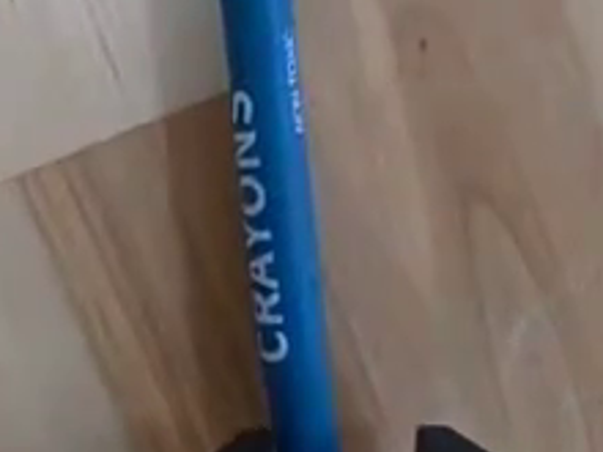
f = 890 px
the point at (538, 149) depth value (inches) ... 4.2
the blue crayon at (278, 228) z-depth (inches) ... 3.9
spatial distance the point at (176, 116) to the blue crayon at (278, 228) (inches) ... 0.8
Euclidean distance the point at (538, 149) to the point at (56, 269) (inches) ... 2.4
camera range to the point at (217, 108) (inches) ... 4.2
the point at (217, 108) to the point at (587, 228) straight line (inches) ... 1.8
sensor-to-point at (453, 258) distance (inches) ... 4.3
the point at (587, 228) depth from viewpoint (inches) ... 4.2
